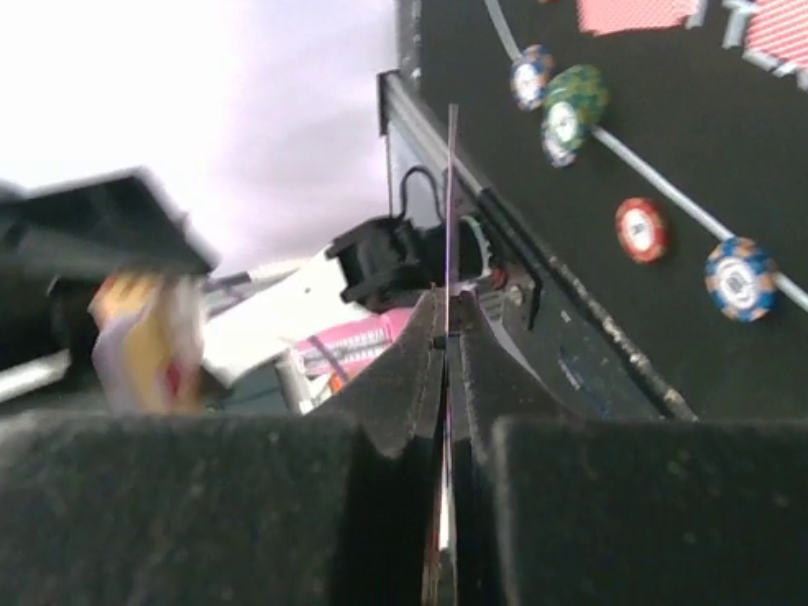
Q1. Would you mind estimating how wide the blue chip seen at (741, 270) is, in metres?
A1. 0.04 m

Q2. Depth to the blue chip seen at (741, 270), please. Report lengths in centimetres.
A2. 33 cm

